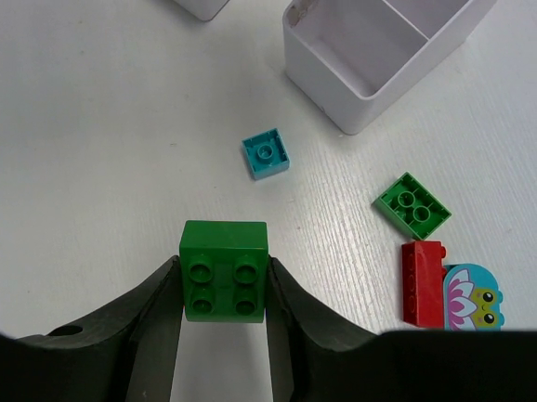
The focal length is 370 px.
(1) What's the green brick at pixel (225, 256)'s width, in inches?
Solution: About 1.2 in across.
